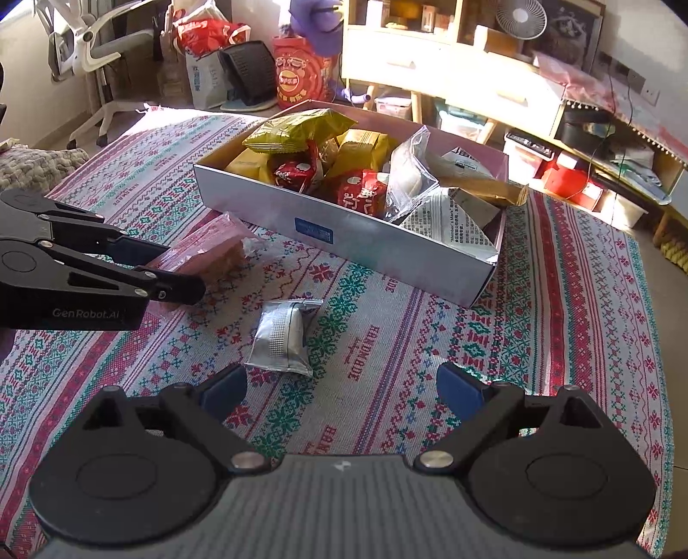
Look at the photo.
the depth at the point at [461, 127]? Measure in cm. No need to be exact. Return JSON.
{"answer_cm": 100}
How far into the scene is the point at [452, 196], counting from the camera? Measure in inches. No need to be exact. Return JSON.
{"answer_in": 8}
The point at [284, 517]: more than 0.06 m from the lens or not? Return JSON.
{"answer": false}
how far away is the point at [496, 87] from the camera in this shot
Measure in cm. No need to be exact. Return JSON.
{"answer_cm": 79}
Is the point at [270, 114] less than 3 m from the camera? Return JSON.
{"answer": true}
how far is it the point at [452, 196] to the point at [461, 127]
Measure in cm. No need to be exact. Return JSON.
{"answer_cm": 103}
